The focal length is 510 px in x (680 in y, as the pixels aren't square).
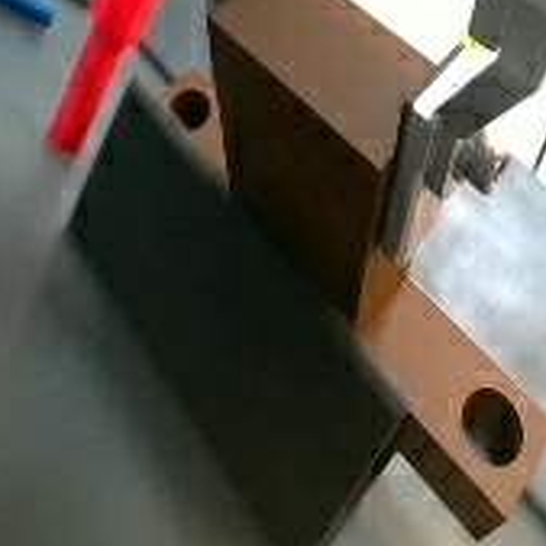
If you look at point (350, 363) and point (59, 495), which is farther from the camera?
point (350, 363)

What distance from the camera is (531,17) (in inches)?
3.28

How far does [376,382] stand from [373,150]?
4.4 centimetres

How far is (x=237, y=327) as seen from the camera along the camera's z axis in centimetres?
14.8

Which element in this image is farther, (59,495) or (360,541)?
(360,541)

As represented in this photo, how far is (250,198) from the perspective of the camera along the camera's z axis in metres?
0.17

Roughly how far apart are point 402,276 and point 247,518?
0.08 meters

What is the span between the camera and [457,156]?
0.339 feet

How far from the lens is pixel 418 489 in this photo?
0.23 meters

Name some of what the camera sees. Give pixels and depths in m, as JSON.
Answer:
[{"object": "fixture", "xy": [237, 363], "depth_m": 0.148}]

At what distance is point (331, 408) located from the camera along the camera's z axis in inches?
5.29

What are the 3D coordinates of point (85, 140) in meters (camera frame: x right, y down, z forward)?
(-0.092, -0.049, 0.249)

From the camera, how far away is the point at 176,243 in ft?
0.52

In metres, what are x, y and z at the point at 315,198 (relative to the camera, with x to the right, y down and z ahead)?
(0.012, -0.015, 0.139)

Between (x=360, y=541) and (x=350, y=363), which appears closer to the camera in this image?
(x=350, y=363)

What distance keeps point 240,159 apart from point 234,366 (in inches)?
1.90

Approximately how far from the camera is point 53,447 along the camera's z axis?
0.381ft

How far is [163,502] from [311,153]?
7.5 centimetres
